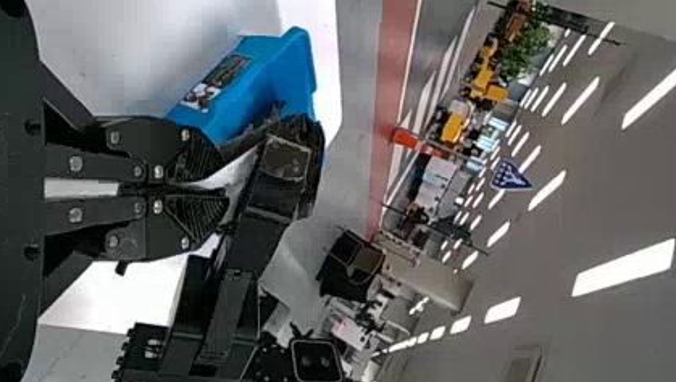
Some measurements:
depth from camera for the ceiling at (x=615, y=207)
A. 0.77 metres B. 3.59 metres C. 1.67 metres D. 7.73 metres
B.
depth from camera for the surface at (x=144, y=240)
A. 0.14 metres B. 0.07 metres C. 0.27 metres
A.
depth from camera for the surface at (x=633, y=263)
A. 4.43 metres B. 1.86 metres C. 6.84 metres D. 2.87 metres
D.
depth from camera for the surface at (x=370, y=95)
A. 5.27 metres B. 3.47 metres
B.
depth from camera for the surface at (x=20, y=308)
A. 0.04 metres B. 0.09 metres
B.
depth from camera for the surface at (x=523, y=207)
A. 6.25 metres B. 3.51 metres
A.
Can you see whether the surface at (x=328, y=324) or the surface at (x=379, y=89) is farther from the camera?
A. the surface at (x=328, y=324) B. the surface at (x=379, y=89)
A.
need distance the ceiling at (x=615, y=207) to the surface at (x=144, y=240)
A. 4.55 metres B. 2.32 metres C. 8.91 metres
A.
